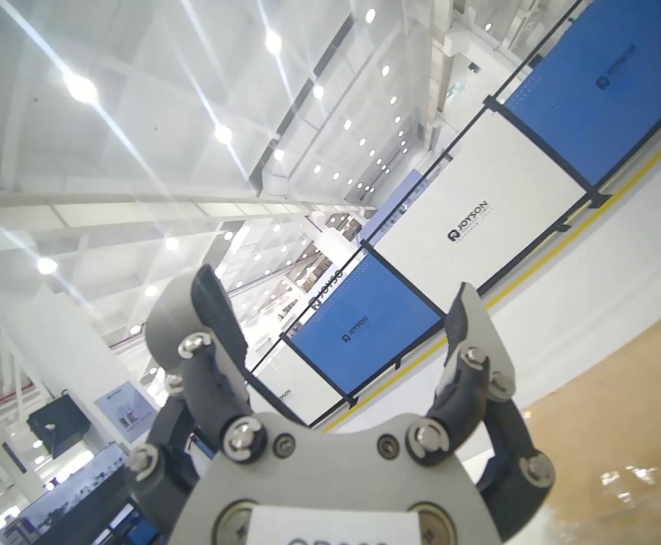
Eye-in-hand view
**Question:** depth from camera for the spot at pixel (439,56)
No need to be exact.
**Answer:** ~4.2 m.

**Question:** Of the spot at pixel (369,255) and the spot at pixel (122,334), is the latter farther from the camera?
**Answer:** Yes.

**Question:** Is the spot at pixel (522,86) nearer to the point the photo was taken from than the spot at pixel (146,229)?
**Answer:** Yes.

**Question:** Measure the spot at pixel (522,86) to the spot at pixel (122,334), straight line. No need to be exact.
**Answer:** ~6.5 m.

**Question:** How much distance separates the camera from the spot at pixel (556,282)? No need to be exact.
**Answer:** ~1.6 m.

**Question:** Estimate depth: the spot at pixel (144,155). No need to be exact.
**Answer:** ~3.7 m.

